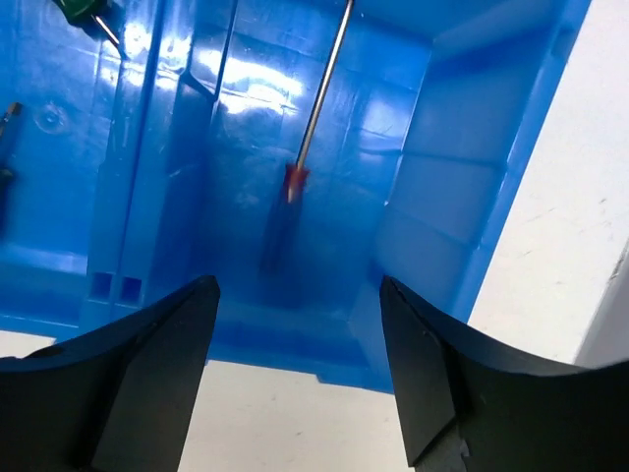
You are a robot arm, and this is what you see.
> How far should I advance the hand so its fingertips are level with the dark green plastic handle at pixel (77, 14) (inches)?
5.5 in ahead.
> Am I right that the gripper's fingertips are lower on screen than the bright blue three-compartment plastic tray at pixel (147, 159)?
Yes.
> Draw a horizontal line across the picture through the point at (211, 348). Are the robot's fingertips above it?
Yes.
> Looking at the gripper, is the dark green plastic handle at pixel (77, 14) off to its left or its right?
Pretty sure it's left.
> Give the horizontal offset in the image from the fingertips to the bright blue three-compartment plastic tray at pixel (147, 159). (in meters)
My estimate is 0.053 m left.
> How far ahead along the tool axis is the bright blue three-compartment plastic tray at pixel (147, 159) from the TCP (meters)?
Around 0.026 m forward.
